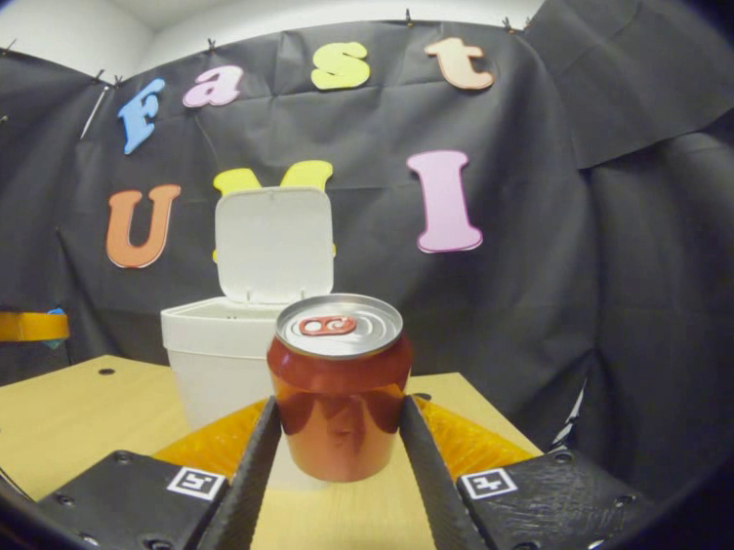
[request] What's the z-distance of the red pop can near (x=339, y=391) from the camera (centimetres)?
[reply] 10.7cm
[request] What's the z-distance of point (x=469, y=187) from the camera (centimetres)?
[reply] 74.9cm
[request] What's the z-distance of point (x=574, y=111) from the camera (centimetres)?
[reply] 64.0cm
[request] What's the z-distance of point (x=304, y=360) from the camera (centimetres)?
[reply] 11.0cm
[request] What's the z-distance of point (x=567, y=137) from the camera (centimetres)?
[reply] 69.7cm
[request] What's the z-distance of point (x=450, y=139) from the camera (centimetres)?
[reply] 76.0cm
